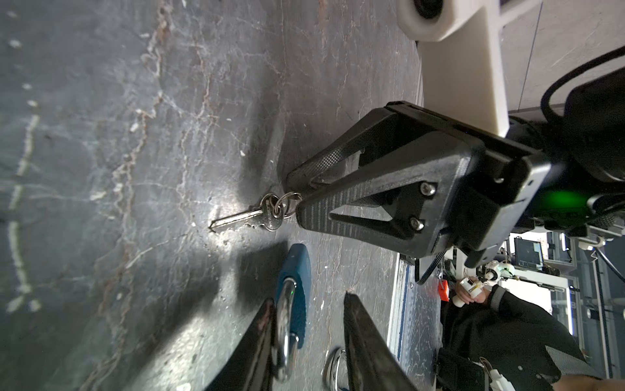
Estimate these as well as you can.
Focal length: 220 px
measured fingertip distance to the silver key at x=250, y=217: 5.1 centimetres.
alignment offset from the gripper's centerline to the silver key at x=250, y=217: Left 3.1 centimetres / up 2.3 centimetres.
